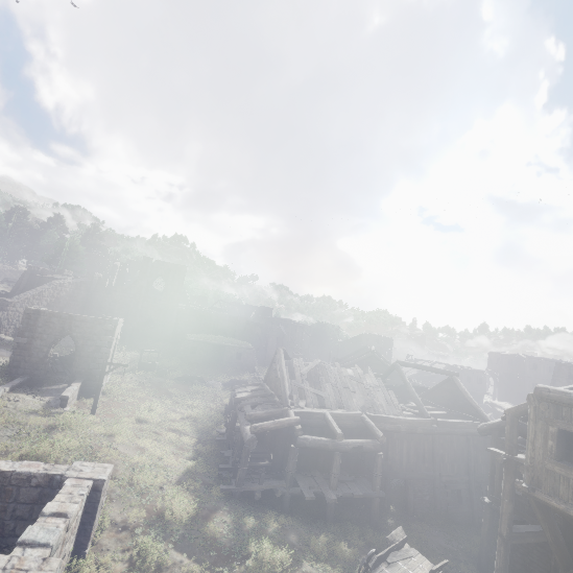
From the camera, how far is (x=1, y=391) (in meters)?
18.8

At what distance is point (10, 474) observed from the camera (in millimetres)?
10722

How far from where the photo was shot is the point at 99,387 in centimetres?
2148

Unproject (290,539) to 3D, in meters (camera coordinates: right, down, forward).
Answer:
(0.17, 10.17, 13.81)

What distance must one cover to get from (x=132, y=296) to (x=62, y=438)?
3157 cm

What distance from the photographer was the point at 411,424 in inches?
807

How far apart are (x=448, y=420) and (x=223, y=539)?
15160 millimetres

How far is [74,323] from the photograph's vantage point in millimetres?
24912

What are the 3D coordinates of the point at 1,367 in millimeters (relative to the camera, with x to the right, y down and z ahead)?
(-20198, 5783, 24072)

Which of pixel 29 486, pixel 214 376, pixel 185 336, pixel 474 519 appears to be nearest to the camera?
pixel 29 486

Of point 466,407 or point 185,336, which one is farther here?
point 185,336

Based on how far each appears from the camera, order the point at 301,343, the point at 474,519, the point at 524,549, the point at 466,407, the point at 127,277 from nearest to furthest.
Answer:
the point at 524,549, the point at 474,519, the point at 466,407, the point at 127,277, the point at 301,343

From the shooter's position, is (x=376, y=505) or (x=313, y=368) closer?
(x=376, y=505)

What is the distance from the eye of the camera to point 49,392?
22724 mm

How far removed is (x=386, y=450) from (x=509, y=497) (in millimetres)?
7598

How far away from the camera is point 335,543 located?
14.0 m

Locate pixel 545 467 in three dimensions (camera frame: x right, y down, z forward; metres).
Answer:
(7.69, 5.37, 10.05)

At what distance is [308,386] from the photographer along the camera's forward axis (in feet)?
70.6

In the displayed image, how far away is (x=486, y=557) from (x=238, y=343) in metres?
31.1

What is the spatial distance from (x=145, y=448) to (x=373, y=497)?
12.1 meters

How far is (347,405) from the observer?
20.9m

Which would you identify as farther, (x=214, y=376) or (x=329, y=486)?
(x=214, y=376)

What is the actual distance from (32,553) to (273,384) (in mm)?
16910
